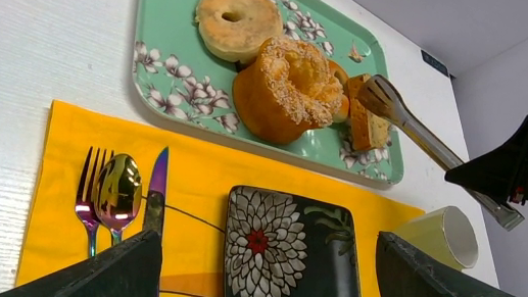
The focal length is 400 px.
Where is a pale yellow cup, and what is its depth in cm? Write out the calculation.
Pixel: (442, 232)
Endpoints: (419, 216), (477, 253)
Size in pixels = √((477 - 419)² + (253 - 216)²) = 69 px
Actual size ≈ 9.3 cm
Distance from the camera = focal length · actual size / size in pixels = 400 · 9.3 / 69 = 53.9 cm
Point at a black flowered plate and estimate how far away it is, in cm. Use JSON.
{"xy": [292, 280], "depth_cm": 45.9}
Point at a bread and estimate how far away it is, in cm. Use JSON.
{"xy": [369, 129], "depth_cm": 56.8}
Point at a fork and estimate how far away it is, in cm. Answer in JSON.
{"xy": [86, 213], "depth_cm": 34.5}
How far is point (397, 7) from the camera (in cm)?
80.0
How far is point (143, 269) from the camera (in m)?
0.130
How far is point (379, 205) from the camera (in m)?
0.605
